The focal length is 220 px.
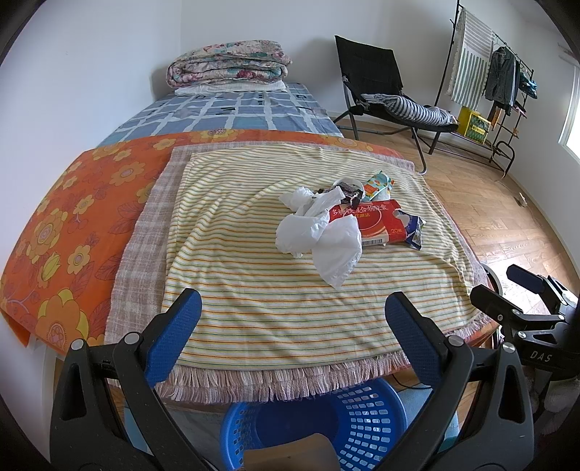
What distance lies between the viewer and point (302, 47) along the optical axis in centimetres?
133.3

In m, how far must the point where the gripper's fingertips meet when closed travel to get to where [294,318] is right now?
0.139

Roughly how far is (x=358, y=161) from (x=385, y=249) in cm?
28.6

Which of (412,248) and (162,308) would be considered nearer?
(162,308)

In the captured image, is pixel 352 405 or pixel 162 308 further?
pixel 352 405

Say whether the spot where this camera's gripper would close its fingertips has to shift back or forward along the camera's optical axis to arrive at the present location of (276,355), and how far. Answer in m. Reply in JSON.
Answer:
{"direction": "forward", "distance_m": 0.086}

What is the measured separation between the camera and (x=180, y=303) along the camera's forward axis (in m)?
0.092

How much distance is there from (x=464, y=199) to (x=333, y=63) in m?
1.426

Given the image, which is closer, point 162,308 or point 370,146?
point 162,308

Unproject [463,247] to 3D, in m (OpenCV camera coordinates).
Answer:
(0.379, 0.041, 0.384)

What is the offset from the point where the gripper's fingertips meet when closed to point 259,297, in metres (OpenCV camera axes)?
(-0.039, 0.049, 0.131)

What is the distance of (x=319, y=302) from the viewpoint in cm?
26.8

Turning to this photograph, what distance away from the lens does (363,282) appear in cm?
29.2

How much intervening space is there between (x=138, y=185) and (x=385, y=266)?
51.0 cm

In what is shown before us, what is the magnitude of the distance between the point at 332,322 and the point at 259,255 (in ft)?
0.435

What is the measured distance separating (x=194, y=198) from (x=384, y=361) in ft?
1.268

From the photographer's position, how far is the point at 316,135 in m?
0.655

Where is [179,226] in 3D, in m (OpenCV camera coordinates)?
(-0.176, -0.003, 0.322)

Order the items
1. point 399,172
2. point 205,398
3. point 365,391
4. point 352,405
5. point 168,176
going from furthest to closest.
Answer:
point 399,172, point 168,176, point 352,405, point 365,391, point 205,398

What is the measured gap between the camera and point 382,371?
0.702 feet

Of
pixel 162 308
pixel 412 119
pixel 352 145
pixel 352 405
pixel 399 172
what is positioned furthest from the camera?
pixel 412 119

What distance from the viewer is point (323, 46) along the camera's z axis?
132.5 cm

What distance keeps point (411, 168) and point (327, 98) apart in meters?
1.420

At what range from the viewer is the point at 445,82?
1303 mm

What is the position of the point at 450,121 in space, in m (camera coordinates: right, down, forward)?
(0.913, -0.618, 0.934)

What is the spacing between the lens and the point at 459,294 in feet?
0.972

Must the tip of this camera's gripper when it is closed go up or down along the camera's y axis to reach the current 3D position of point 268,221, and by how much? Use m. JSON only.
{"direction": "up", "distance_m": 0.046}
